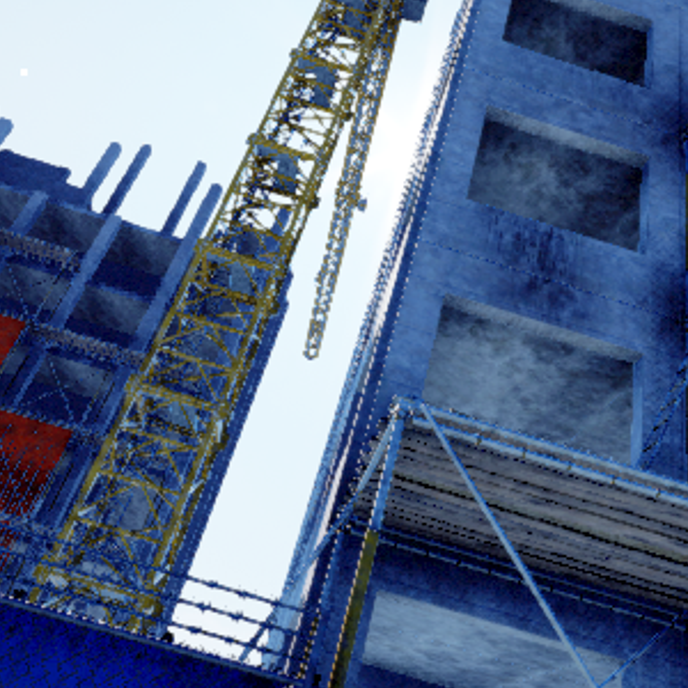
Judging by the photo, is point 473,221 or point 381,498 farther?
point 473,221

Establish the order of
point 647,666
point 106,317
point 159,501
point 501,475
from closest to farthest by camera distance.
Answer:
point 501,475, point 647,666, point 159,501, point 106,317

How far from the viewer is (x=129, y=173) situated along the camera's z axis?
50.4 m

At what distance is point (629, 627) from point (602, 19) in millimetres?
12167

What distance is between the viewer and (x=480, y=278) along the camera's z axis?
10187 mm

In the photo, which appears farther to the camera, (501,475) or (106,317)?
(106,317)

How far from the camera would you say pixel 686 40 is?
13785 mm

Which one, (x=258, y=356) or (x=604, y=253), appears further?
(x=258, y=356)

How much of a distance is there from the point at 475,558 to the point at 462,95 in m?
7.63

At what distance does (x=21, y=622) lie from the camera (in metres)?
4.45

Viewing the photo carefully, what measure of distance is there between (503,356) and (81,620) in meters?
8.58

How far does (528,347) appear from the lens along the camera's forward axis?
1142 centimetres

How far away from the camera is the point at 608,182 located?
522 inches

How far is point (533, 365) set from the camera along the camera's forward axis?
11.8 metres

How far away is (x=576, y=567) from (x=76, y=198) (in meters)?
41.9

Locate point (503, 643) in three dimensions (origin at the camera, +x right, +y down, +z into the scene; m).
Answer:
(2.35, 4.28, 10.79)

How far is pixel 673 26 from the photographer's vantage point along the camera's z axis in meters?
13.9

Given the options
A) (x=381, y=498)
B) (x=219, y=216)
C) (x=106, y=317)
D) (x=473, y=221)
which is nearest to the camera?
(x=381, y=498)

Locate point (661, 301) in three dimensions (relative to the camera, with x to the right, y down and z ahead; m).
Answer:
(4.70, -0.65, 10.46)

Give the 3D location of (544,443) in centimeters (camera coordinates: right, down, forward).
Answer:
(152, 73, 546)

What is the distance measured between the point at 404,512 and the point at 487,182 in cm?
848

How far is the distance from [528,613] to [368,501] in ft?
7.50

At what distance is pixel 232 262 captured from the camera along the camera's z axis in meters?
23.1
